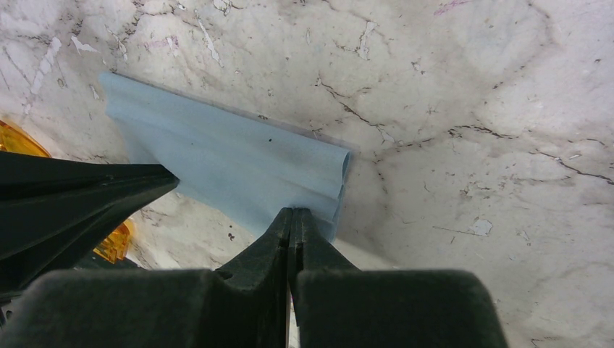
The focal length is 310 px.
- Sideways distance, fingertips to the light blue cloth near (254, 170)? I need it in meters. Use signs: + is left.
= +0.019
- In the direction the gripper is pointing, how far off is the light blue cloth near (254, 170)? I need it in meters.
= 0.017
